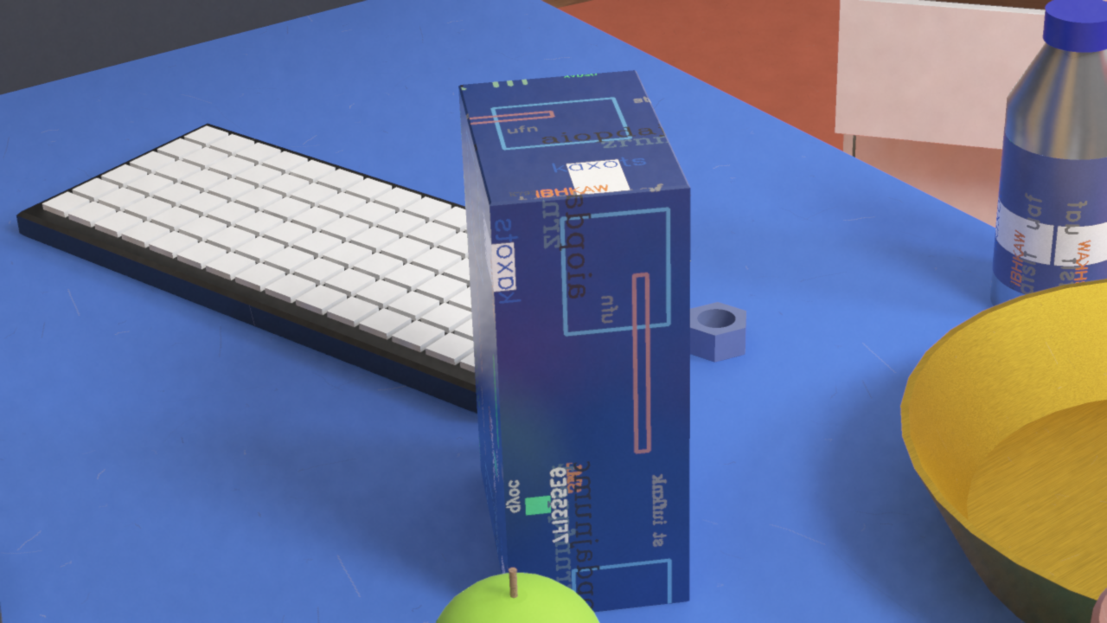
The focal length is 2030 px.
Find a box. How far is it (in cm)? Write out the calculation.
Pixel: (581, 333)
Endpoints: (570, 75), (601, 610)
Size in pixels = √((601 − 570)² + (610 − 75)²) = 536 px
Actual size ≈ 19.1 cm
Depth = focal length × actual size / size in pixels = 2030 × 19.1 / 536 = 72.3 cm
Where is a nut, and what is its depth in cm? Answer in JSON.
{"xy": [718, 331], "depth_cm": 87.0}
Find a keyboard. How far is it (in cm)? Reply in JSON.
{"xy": [285, 251], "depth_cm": 94.1}
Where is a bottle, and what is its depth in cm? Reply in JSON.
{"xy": [1055, 159], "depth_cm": 85.1}
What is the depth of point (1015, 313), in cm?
82.0
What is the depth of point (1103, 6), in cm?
84.8
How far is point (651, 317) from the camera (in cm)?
66.9
